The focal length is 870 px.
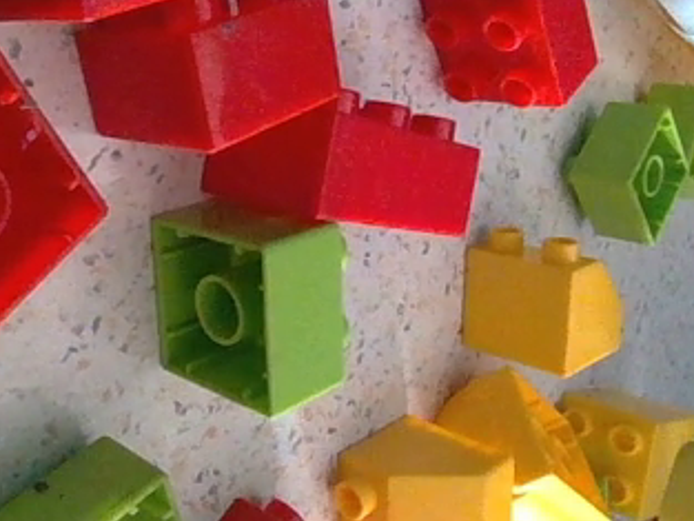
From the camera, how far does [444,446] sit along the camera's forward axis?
0.736ft

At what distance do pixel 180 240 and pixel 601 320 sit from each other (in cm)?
13.0

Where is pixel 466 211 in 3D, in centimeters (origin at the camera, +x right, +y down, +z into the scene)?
(2.4, -1.1, 18.6)

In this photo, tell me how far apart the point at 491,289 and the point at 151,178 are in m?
0.116

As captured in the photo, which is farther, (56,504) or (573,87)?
(573,87)

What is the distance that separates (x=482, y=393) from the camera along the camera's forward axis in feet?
0.803

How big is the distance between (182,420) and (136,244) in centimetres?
4.0

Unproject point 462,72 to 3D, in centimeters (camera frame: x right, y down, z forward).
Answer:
(2.8, -4.7, 21.5)

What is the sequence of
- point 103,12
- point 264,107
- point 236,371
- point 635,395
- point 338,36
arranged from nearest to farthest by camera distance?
point 103,12, point 264,107, point 236,371, point 338,36, point 635,395

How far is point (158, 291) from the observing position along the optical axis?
166mm

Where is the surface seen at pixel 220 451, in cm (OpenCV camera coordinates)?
(-2.8, 4.1, 18.9)

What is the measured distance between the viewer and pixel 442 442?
0.226m

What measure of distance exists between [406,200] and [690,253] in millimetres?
245

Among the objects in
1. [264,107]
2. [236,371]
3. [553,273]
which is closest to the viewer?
[264,107]

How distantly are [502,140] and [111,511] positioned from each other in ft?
0.516

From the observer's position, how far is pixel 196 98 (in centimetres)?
12.7

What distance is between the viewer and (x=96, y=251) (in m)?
0.154

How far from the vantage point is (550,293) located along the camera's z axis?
0.770 feet

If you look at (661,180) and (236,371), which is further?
(661,180)

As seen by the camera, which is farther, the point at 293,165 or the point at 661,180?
the point at 661,180

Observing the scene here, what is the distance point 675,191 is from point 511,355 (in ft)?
0.294

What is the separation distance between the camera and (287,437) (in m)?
0.205

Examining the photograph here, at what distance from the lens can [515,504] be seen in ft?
0.769
